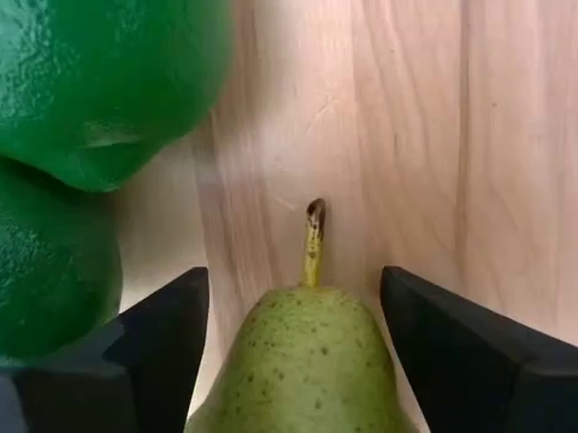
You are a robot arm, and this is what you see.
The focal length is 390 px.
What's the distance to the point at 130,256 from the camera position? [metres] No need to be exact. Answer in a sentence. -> The distance between the lens and the point at 130,256 is 0.11 metres.
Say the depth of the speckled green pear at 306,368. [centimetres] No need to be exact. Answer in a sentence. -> The speckled green pear at 306,368 appears at a camera distance of 8 centimetres.
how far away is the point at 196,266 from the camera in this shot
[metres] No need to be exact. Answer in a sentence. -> The distance from the camera to the point at 196,266 is 0.10 metres.
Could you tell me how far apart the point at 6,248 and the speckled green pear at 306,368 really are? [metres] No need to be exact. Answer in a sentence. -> The distance separating the point at 6,248 and the speckled green pear at 306,368 is roughly 0.06 metres.
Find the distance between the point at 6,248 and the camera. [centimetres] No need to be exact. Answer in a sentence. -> Along the camera's viewing axis, the point at 6,248 is 7 centimetres out.
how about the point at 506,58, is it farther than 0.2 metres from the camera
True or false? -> false
